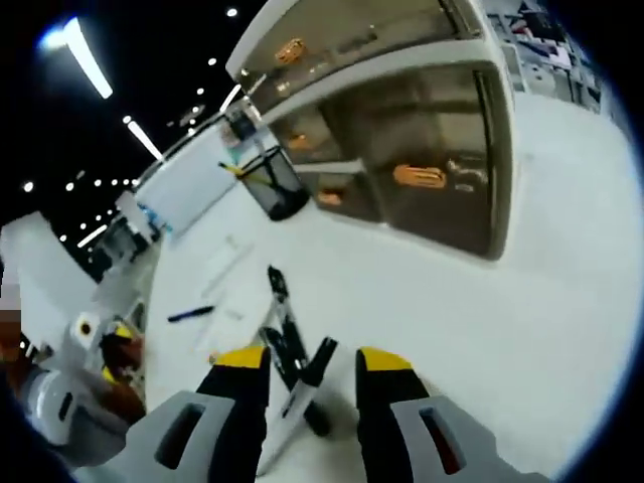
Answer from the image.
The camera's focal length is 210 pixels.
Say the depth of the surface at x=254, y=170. around 27 cm
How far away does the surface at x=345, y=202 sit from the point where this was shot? around 22 cm
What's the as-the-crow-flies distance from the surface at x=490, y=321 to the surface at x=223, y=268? around 33 cm
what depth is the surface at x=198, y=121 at around 438 cm
